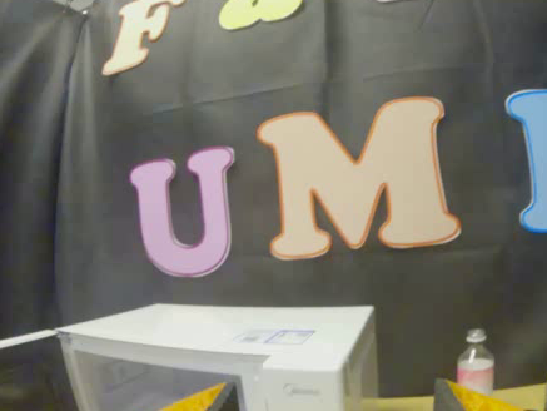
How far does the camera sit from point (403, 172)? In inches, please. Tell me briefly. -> 27.7 in, roughly.
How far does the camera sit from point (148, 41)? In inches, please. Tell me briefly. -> 39.9 in, roughly.
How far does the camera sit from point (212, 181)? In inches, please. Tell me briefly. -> 34.0 in, roughly.
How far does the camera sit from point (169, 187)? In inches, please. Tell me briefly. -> 36.1 in, roughly.
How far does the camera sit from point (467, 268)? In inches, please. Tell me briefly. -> 25.6 in, roughly.
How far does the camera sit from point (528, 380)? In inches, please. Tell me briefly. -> 22.8 in, roughly.
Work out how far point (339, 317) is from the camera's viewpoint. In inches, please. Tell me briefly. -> I'd estimate 21.6 in.
